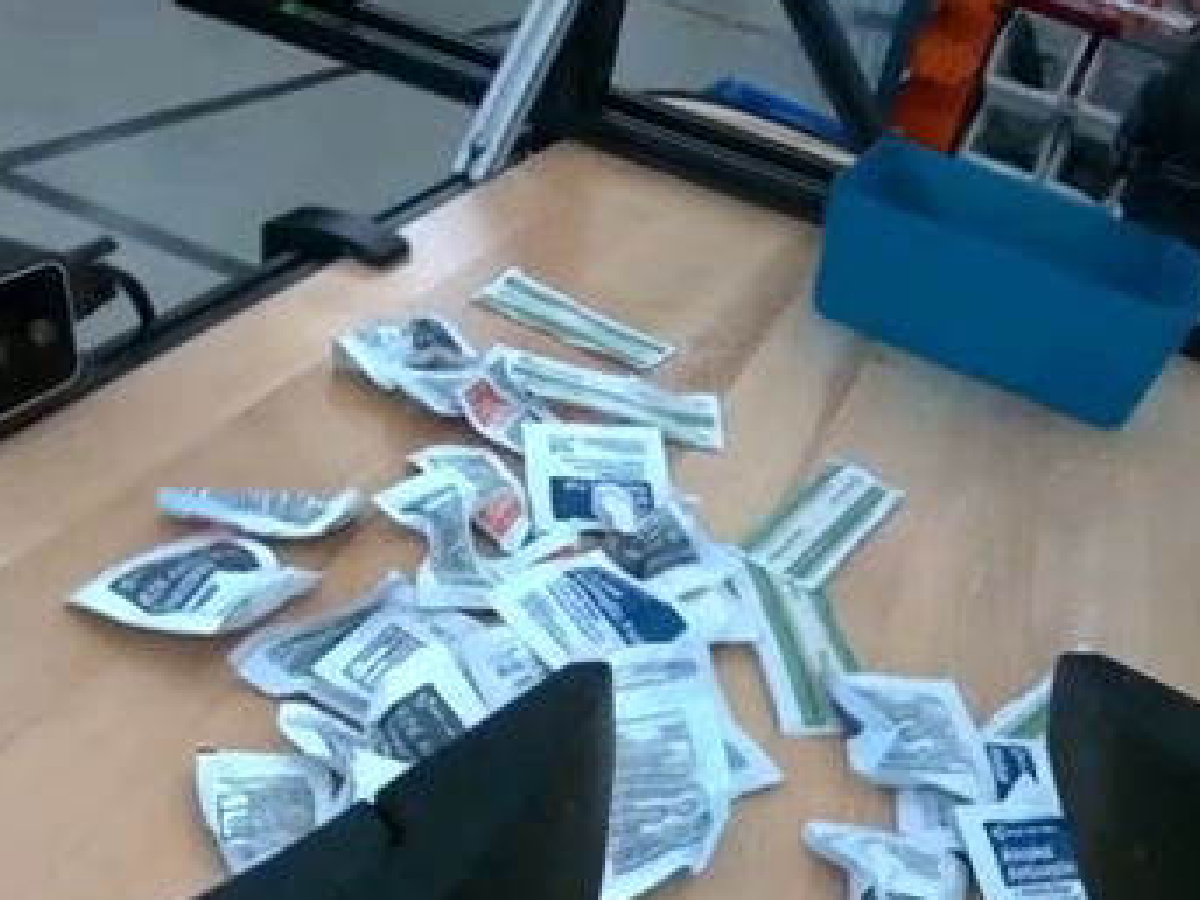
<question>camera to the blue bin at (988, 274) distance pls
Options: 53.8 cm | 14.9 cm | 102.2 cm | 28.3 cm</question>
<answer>53.8 cm</answer>
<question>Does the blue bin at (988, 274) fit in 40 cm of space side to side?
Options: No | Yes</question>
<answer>Yes</answer>
